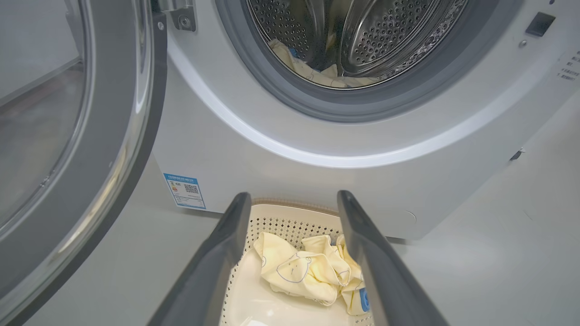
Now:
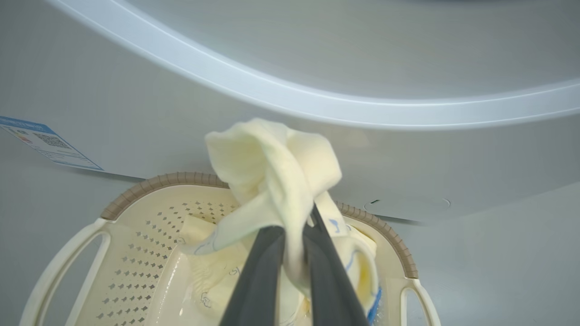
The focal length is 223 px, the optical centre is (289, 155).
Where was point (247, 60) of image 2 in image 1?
[291, 144]
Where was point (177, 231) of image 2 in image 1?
[252, 239]
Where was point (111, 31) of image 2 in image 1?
[250, 139]
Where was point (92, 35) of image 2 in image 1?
[244, 140]
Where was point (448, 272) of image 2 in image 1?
[446, 287]
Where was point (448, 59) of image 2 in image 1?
[361, 137]
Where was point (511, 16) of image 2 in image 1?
[375, 122]
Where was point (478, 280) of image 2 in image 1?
[477, 294]
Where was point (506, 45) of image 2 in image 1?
[378, 131]
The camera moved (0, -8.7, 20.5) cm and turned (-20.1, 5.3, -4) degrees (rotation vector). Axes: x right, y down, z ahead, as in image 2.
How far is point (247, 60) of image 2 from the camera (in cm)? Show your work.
Same point in image 1: (291, 144)
Lens distortion: small
Without the rotation = (291, 144) rotated by (20.1, -5.3, 4) degrees = (273, 60)
Shift in x = 273 - 247 = 26 px
Pixels from centre = 273 - 289 = -16 px
Depth = (focal length × move right - pixels from centre × move ahead) / shift = (223 × 0 - (-16) × 20.5) / 26 = (0 - (-328)) / 26 = 328 / 26 = 12.6 cm
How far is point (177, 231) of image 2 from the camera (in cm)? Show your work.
Same point in image 1: (252, 239)
Lens distortion: small
Without the rotation = (252, 239) rotated by (20.1, -5.3, 4) degrees = (230, 155)
Shift in y = 155 - 231 = -76 px
Pixels from centre = 155 - 155 = 0 px
Depth = (focal length × move down - pixels from centre × move ahead) / shift = (223 × (-8.7) - 0 × 20.5) / (-76) = (-1940.1 - 0) / (-76) = -1940.1 / (-76) = 25.5 cm
